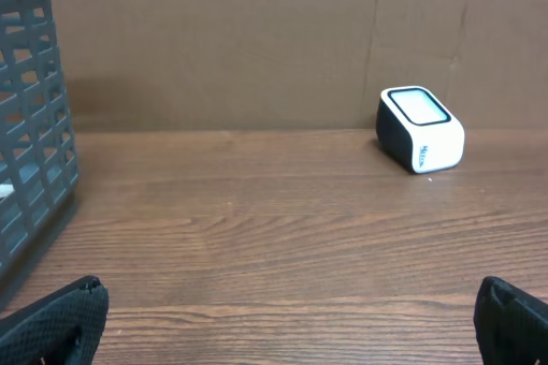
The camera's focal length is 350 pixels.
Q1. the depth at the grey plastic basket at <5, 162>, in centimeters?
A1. ~27.3 cm

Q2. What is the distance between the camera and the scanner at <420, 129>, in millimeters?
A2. ~473 mm

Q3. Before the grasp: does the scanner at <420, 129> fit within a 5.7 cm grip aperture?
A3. No

